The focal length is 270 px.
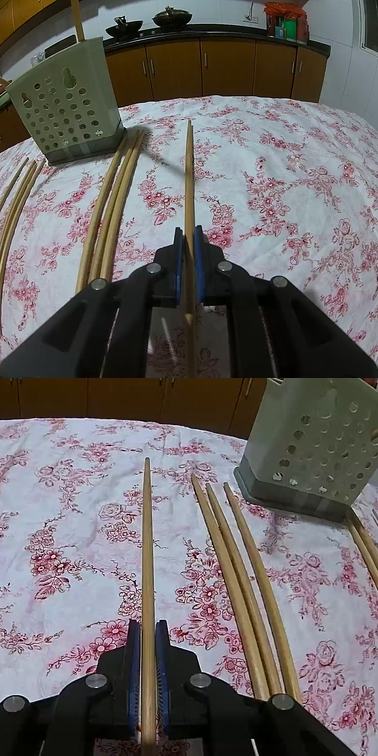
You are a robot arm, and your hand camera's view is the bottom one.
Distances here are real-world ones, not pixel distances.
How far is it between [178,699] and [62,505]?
158 millimetres

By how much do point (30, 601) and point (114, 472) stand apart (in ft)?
0.442

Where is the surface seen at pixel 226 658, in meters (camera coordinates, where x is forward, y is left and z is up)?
(0.134, -0.021, -0.048)

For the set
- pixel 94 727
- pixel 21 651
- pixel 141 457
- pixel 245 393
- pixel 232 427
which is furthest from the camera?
pixel 232 427

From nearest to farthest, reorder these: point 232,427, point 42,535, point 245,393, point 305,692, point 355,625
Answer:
point 305,692 < point 42,535 < point 355,625 < point 245,393 < point 232,427

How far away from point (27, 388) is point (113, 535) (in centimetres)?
137.5

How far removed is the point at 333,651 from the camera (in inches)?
6.01

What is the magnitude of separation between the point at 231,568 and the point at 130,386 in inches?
50.38

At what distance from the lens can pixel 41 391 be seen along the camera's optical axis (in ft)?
3.166

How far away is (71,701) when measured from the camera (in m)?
0.064

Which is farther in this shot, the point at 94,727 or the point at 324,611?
the point at 324,611

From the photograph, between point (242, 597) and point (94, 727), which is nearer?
point (94, 727)

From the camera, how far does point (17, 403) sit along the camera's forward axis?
976 millimetres

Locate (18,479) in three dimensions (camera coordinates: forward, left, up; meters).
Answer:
(0.179, 0.140, 0.073)

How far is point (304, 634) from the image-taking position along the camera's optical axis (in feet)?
0.510

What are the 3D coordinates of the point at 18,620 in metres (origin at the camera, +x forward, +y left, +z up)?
(0.114, 0.086, -0.028)

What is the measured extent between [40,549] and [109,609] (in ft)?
0.197

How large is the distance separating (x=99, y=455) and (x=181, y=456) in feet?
0.270

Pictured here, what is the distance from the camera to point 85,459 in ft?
0.709

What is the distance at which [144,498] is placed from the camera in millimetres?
196

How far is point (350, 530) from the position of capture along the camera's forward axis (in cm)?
25.5

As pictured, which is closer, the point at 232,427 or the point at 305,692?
the point at 305,692

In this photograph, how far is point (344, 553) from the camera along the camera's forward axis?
8.88 inches
